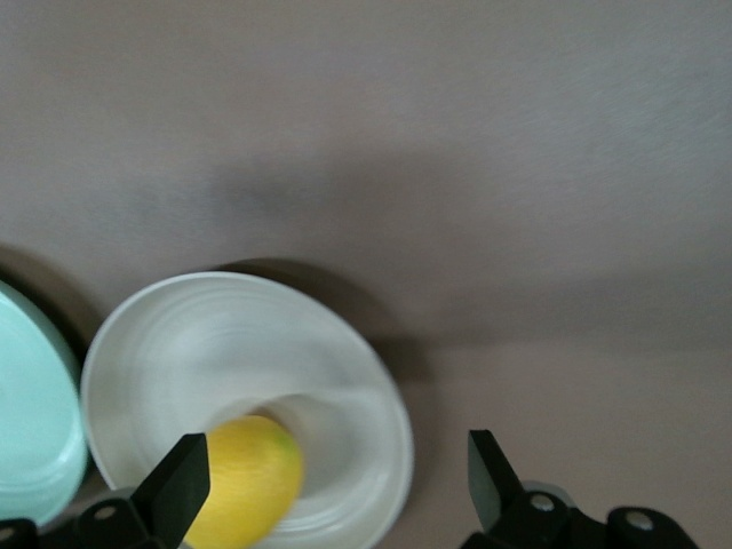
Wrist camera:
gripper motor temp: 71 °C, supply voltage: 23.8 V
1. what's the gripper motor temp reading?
71 °C
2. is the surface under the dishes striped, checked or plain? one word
Plain
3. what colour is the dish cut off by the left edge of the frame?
It's a pale turquoise.
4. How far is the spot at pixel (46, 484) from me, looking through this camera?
0.302 meters.
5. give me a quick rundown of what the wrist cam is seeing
A white dish with a lemon in it sits on a plain greyish-brown surface, with part of a pale turquoise dish to its left. The black gripper fingers come in from the bottom, and the left one overlaps the fruit. The rest of the surface is empty apart from soft shadows.
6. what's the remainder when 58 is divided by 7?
It's 2
